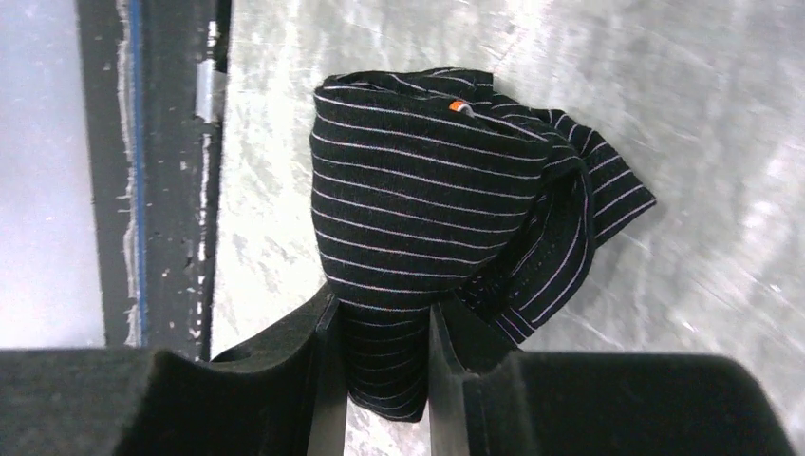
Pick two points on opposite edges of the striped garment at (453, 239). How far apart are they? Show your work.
Physical span ≈ 9.3 cm
Edge pixels: (323, 84), (532, 332)
Apparent span = √((532 − 323)² + (332 − 84)²) = 324 px
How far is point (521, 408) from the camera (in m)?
0.03
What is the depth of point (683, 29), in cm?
10.4
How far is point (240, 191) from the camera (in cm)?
20.9
